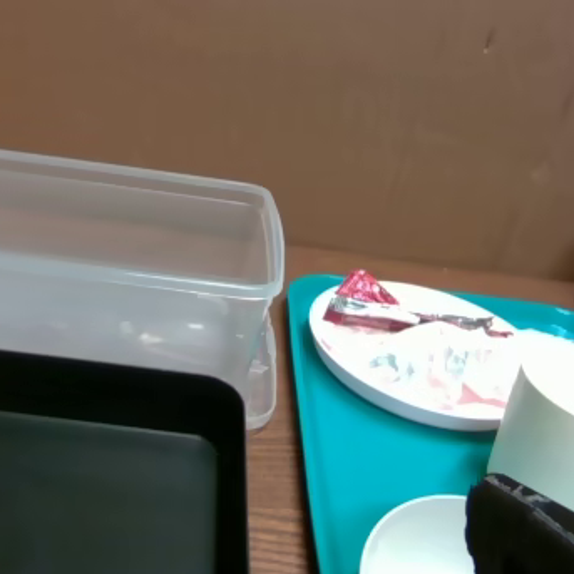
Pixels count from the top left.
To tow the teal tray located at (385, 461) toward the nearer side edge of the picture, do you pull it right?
yes
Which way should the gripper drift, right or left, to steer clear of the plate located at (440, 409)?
left
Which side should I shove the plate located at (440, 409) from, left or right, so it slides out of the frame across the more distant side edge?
right
